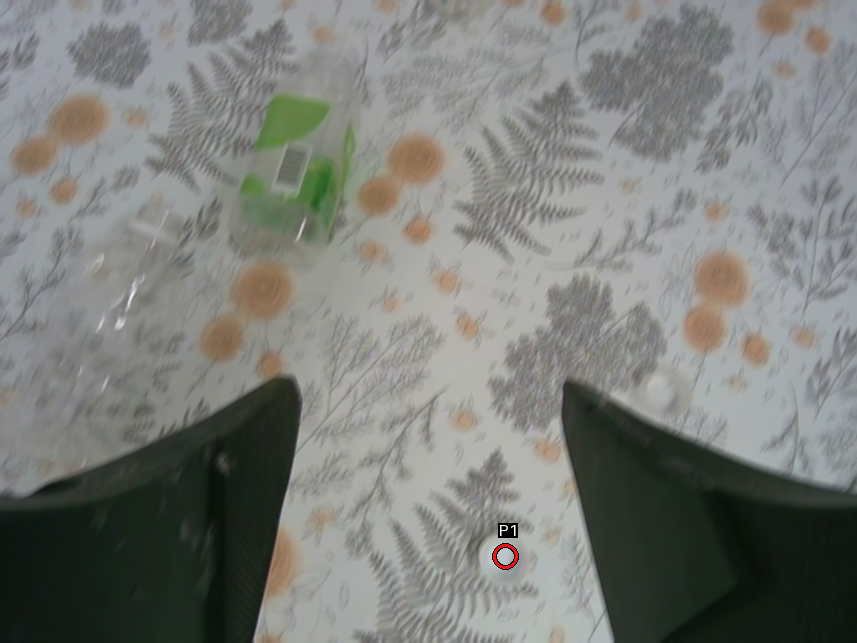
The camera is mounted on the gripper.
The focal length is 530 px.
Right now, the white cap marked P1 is 0.222 meters from the gripper tips.
